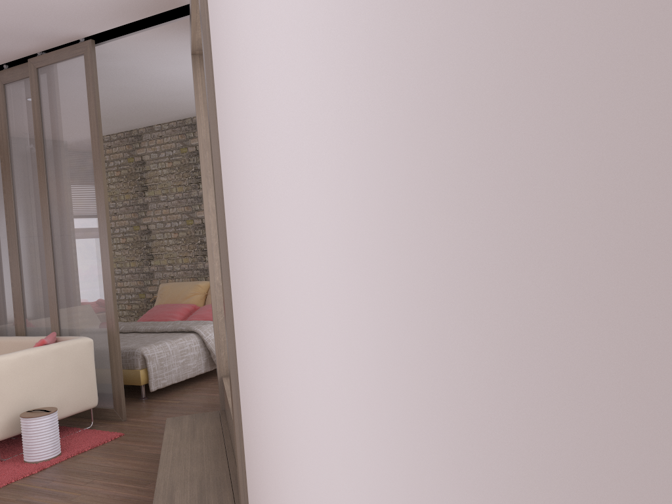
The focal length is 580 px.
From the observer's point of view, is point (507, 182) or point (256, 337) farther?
point (256, 337)

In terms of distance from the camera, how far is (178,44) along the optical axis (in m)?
5.20

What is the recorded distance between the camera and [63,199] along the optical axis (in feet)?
16.8

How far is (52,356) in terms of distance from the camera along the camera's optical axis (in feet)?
14.6

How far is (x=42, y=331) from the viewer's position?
5397 mm

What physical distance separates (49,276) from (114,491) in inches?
98.1

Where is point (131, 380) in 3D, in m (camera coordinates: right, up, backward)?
(-1.93, -1.22, -5.51)

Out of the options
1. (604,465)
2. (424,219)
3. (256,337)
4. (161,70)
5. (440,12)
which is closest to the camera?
(604,465)

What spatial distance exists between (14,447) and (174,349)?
175 centimetres

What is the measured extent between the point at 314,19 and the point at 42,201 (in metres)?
5.32

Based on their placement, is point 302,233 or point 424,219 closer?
point 424,219

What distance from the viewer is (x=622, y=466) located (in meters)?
0.20

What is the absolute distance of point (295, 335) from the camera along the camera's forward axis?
840 millimetres

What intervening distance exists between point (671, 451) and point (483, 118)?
6.1 inches

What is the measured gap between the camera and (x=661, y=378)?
0.18 m

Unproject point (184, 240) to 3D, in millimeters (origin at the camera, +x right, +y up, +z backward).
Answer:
(-2129, 161, -8155)

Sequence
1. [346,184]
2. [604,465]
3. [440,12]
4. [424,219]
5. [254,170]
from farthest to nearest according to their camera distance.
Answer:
[254,170]
[346,184]
[424,219]
[440,12]
[604,465]

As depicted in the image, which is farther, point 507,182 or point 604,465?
point 507,182

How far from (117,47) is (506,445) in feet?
18.4

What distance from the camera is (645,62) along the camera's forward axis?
0.57 feet

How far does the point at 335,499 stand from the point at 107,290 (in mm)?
4673

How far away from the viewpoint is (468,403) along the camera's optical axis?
0.31 meters

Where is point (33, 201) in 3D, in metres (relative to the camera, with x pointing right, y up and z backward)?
(-2.79, 0.47, -5.36)
